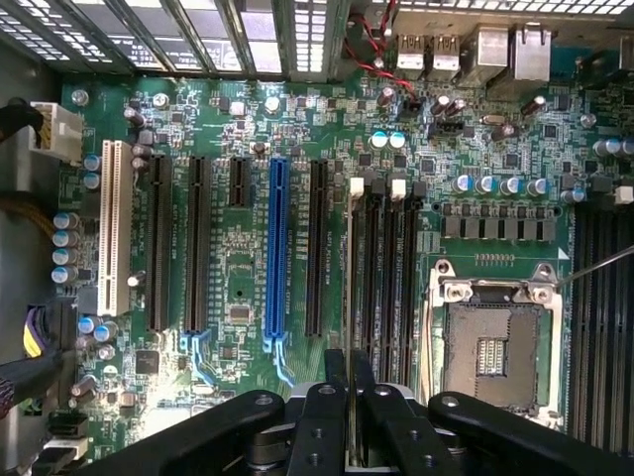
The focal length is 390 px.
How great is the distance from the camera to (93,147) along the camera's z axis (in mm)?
202

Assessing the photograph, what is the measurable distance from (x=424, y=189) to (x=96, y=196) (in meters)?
0.164

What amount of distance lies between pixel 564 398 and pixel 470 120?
0.159 m

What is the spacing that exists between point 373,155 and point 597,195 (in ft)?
0.399

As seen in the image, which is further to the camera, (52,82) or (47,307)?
(52,82)

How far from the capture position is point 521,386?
0.680 feet

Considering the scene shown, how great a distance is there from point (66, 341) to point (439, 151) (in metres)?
0.214

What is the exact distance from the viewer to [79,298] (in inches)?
7.77

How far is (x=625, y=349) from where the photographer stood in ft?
0.684

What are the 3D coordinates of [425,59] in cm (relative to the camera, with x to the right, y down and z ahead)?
(5.6, -9.4, 20.0)

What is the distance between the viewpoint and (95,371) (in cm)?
20.3

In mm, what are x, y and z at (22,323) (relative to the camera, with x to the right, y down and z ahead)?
(-142, 39, 187)

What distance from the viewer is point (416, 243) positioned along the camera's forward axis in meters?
0.203

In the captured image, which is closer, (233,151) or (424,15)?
(424,15)

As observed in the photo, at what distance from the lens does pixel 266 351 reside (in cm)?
18.9

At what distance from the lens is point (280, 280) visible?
0.649 feet

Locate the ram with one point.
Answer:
(350, 297)

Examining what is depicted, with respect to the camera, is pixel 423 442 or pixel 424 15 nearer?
pixel 423 442
